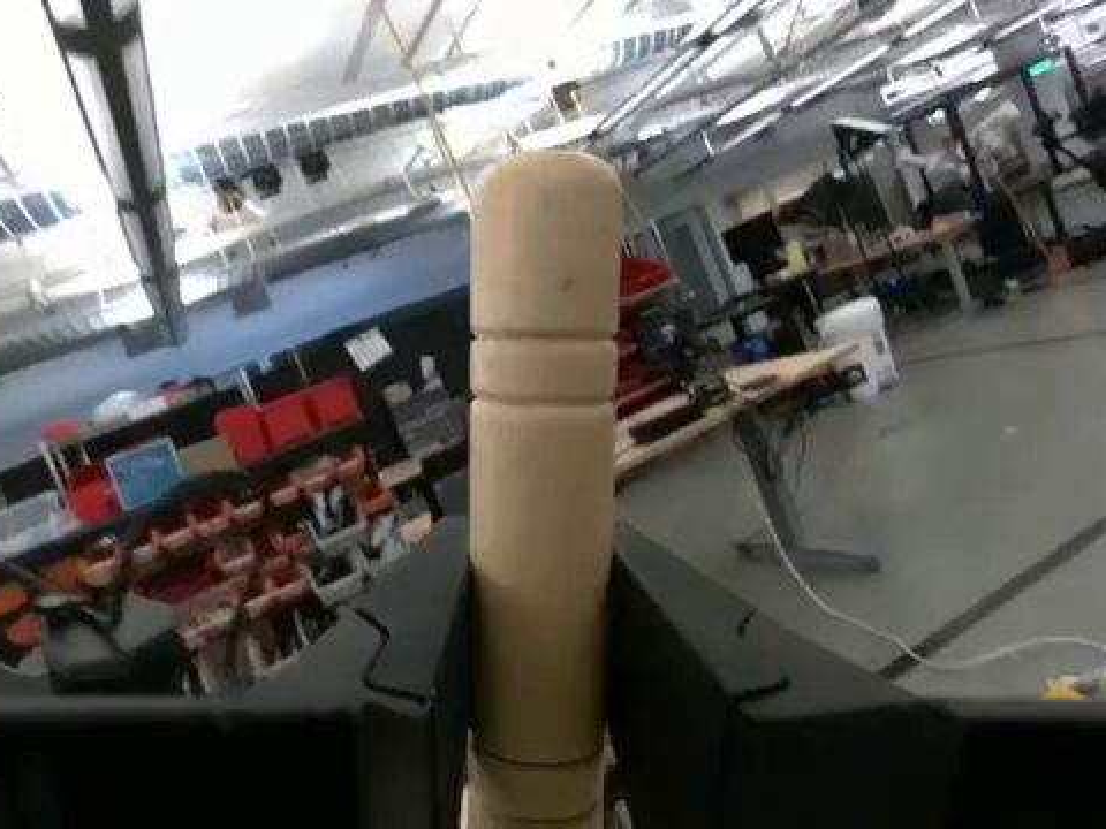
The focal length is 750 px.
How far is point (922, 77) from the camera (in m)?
5.187
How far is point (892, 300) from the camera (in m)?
5.505
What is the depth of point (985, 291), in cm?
535.3
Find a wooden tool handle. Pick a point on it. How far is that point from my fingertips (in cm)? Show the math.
Where the fingertips would meet: at (521, 545), depth ~ 10.9 cm
Wooden tool handle: at (547, 210), depth ~ 8.0 cm
Forward = object depth - fingertip depth = 8.0 - 10.9 = -2.9 cm
Right of the fingertips ~ 0.0 cm
Down from the fingertips ~ -4.1 cm
Distance = sqrt(forward**2 + right**2 + down**2) = sqrt((-2.9)**2 + 0.0**2 + (-4.1)**2) = 5.0 cm
